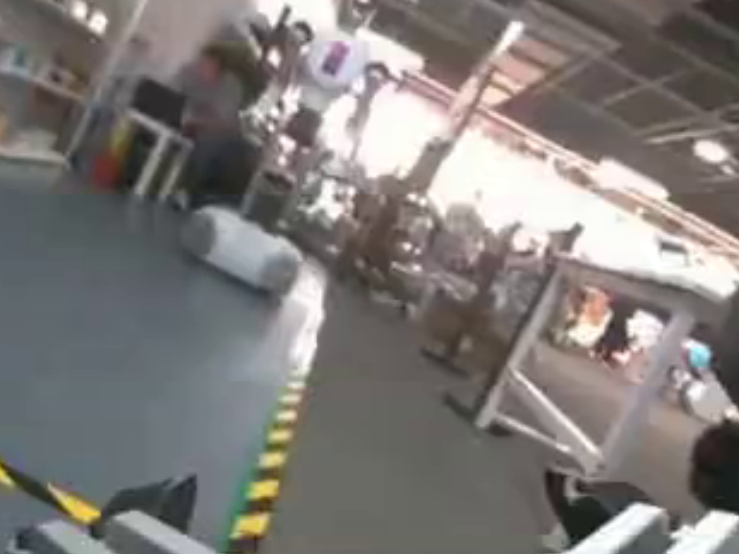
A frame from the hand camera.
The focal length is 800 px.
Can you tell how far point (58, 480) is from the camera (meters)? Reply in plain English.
Looking through the camera, point (58, 480) is about 1.210 m away.
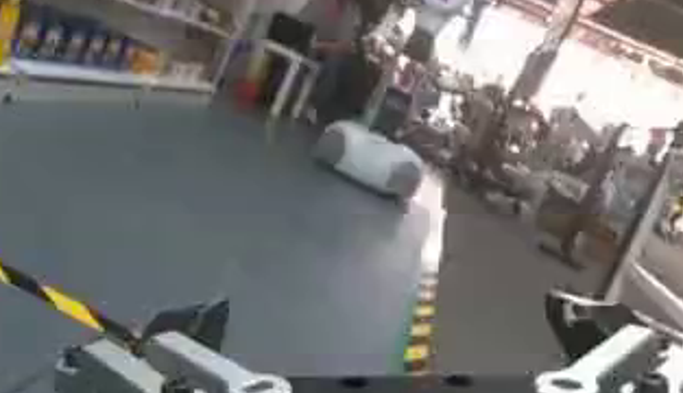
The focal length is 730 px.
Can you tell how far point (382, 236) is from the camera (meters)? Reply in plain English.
Looking through the camera, point (382, 236) is about 3.049 m away.
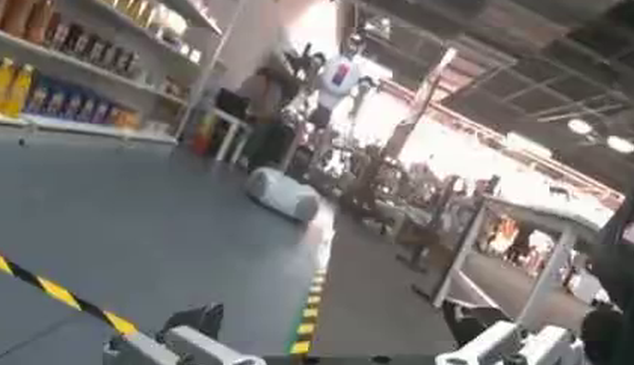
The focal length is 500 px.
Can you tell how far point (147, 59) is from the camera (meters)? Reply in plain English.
Looking through the camera, point (147, 59) is about 3.608 m away.
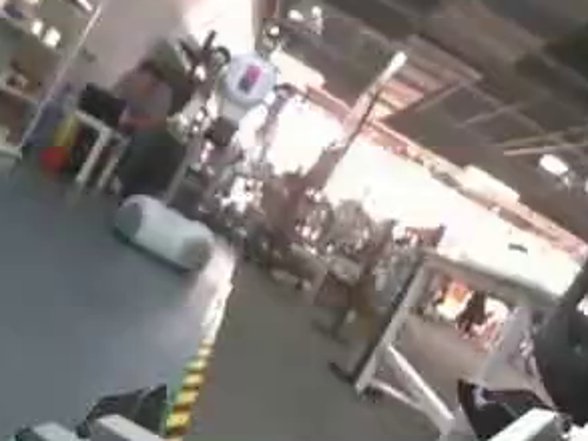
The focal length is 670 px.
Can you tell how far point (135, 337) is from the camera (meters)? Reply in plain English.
Looking through the camera, point (135, 337) is about 2.287 m away.
